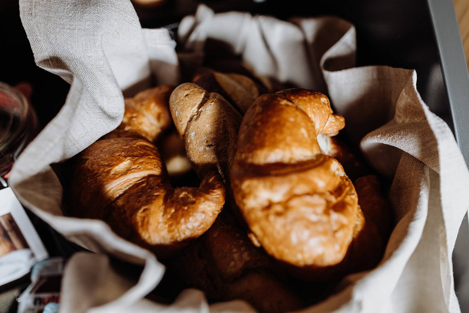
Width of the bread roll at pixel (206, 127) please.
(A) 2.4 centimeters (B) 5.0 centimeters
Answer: (B)
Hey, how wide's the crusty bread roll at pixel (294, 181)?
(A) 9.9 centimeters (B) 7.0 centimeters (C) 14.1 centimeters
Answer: (B)
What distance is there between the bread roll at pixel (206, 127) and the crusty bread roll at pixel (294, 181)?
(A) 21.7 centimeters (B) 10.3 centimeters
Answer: (B)
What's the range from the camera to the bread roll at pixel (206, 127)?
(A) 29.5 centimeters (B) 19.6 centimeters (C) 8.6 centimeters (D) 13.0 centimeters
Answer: (A)
